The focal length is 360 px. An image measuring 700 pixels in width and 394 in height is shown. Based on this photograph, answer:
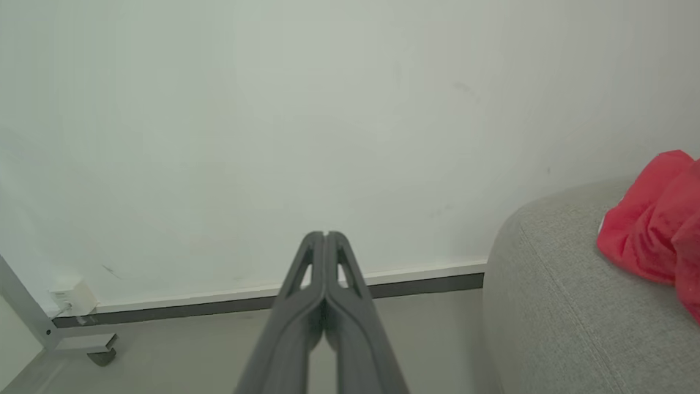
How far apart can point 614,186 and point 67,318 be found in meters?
1.133

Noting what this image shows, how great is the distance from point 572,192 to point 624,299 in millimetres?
165

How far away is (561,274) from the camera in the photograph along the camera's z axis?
12.61 inches

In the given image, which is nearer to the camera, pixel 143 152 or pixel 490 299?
pixel 490 299

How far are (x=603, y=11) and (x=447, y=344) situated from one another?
0.570 metres

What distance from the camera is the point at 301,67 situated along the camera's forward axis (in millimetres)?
571

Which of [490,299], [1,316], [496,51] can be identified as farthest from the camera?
[1,316]

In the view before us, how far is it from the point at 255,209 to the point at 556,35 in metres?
0.582

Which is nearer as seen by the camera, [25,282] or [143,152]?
[143,152]

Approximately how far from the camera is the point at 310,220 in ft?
2.303

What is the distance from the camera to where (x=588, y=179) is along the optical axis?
62.9 centimetres

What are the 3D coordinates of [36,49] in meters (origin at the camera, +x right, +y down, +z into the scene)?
(-0.556, -0.262, 0.574)

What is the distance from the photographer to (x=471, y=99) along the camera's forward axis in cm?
58.1

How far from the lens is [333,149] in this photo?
0.633 meters

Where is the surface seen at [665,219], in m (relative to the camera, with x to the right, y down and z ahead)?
(0.220, 0.016, 0.253)

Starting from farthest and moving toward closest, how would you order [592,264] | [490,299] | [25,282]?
[25,282]
[490,299]
[592,264]

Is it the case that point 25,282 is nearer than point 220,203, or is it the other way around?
point 220,203

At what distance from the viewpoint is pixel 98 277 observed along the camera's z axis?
2.667ft

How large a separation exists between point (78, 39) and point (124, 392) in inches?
26.45

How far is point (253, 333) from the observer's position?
0.748 m

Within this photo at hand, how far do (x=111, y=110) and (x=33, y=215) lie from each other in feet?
1.184

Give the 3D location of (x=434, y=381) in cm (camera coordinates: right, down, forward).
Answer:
(13.4, 29.4, 57.7)

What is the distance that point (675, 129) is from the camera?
1.908 feet
